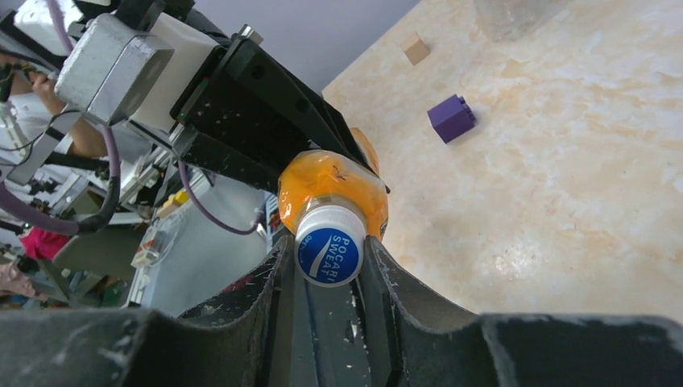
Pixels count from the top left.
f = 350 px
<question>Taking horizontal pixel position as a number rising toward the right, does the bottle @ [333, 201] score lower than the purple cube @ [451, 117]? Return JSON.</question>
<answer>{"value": "yes"}</answer>
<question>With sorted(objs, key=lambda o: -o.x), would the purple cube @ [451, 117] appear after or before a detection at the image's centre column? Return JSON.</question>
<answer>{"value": "before"}</answer>
